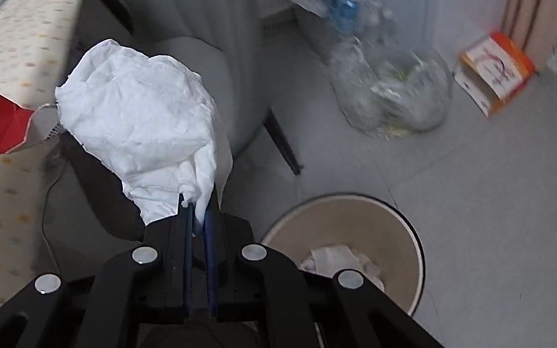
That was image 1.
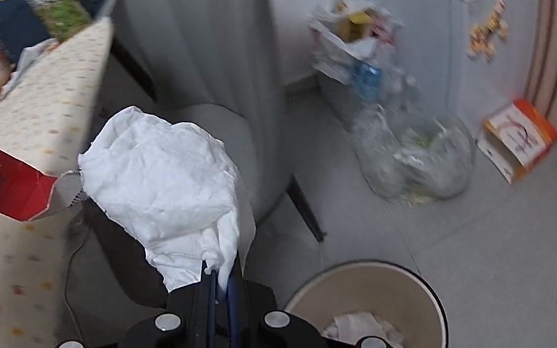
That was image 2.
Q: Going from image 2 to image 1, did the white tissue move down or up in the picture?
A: up
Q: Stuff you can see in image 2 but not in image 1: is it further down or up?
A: up
